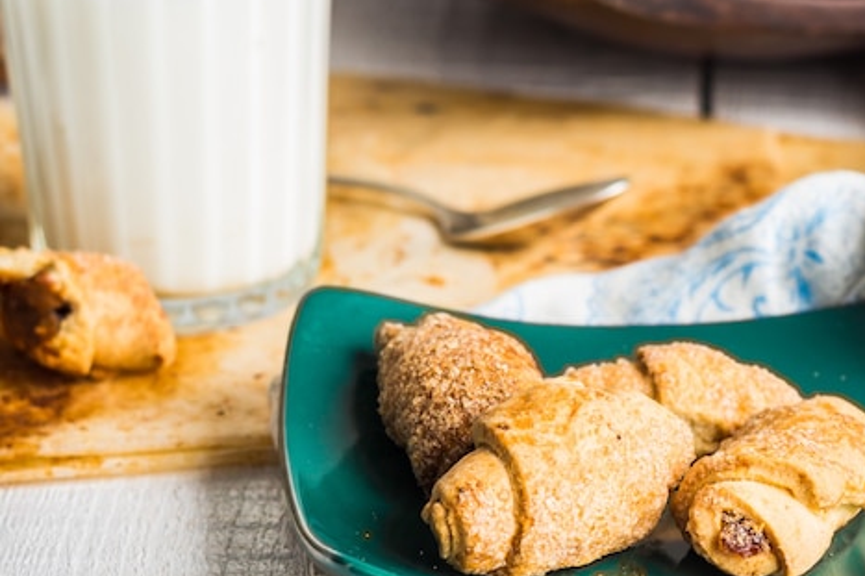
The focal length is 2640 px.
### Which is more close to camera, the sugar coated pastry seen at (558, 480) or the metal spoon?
The sugar coated pastry.

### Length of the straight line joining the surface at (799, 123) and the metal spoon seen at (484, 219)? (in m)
0.161 m.

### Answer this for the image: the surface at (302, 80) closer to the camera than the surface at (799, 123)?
Yep.

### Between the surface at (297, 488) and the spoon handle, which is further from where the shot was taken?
The spoon handle.

